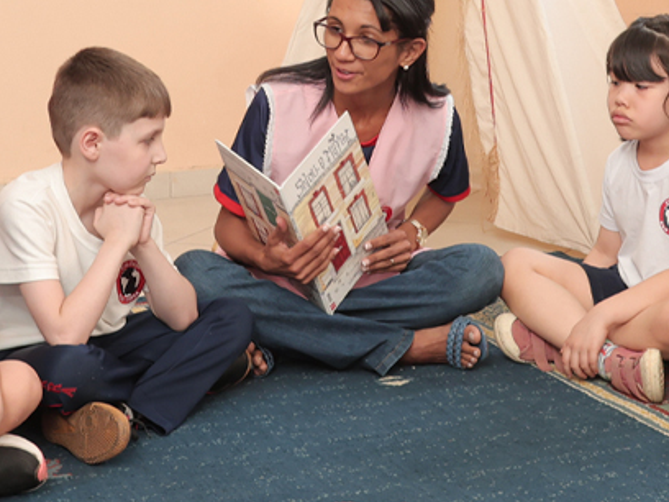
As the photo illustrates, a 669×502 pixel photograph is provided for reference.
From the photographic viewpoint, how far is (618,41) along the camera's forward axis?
6.26 ft

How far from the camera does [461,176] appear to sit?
2143 mm

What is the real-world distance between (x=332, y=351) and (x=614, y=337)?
441 millimetres

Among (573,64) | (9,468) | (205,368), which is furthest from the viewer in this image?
(573,64)

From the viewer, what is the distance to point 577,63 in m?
2.80

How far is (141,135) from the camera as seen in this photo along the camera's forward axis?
167 cm

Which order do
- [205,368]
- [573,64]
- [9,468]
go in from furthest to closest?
[573,64] > [205,368] > [9,468]

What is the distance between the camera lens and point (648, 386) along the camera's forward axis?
68.8 inches

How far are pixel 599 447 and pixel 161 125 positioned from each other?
0.74 m

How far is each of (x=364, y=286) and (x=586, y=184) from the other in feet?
2.86

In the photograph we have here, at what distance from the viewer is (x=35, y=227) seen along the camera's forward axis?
1.60 meters

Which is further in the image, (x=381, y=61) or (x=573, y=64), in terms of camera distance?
(x=573, y=64)

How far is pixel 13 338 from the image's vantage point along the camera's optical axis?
1.68 m

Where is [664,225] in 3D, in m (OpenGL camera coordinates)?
(0.51, 0.04, -1.89)

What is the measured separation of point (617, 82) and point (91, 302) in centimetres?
89

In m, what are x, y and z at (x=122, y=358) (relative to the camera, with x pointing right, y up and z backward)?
(-0.31, -0.15, -1.77)

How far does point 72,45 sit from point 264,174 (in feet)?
5.49

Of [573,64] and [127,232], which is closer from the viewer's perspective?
[127,232]

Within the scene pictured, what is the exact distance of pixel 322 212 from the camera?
1.83m

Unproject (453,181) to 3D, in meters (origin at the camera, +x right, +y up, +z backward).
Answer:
(0.21, 0.12, -2.14)

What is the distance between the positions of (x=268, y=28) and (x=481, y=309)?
172 cm

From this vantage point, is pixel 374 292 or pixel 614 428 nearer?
pixel 614 428

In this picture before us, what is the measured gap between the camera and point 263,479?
1516 mm
